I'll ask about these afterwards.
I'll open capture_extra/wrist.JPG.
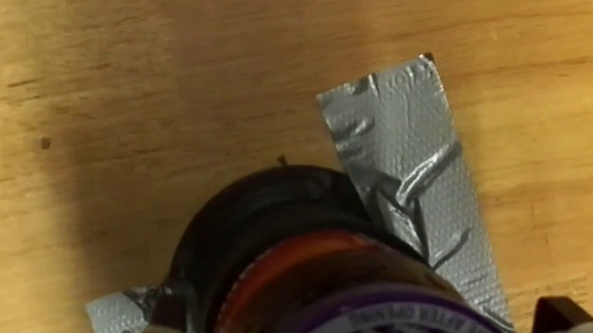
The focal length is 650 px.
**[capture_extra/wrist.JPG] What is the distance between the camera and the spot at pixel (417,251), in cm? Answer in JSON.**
{"answer_cm": 26.6}

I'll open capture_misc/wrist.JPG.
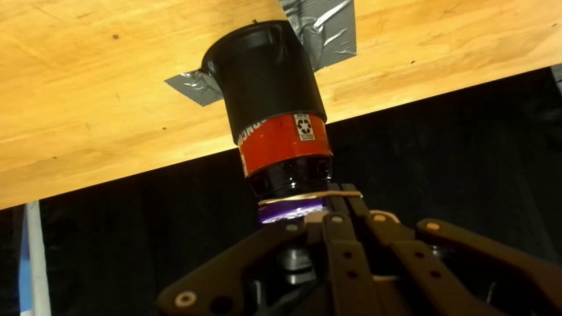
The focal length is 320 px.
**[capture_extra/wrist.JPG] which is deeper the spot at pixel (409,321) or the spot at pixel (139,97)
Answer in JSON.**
{"answer": "spot at pixel (139,97)"}

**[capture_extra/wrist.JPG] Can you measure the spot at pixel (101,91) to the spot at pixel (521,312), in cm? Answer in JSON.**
{"answer_cm": 19.3}

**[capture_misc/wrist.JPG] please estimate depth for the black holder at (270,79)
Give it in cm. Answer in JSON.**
{"answer_cm": 24.0}

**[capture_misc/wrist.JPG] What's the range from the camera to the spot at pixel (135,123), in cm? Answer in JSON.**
{"answer_cm": 35.1}

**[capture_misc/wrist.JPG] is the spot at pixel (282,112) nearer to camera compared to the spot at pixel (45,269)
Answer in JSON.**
{"answer": true}

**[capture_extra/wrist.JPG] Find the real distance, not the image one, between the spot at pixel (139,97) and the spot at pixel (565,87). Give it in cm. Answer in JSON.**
{"answer_cm": 16.6}

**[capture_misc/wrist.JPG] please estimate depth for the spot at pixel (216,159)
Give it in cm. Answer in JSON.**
{"answer_cm": 87.7}

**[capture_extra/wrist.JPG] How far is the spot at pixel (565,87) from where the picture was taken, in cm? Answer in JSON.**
{"answer_cm": 27.0}

